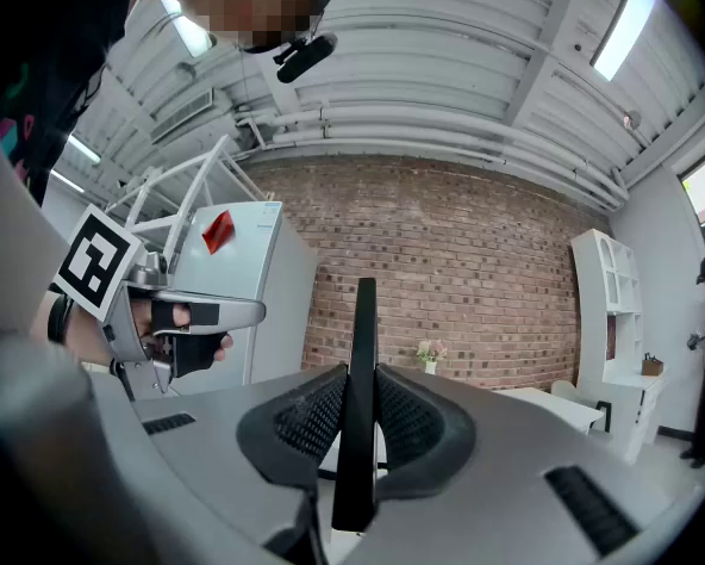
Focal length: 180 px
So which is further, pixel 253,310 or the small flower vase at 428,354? small flower vase at 428,354
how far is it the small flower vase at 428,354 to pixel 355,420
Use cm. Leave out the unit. 97.9
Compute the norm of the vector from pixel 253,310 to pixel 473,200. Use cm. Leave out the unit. 163.7
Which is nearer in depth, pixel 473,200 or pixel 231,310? pixel 231,310
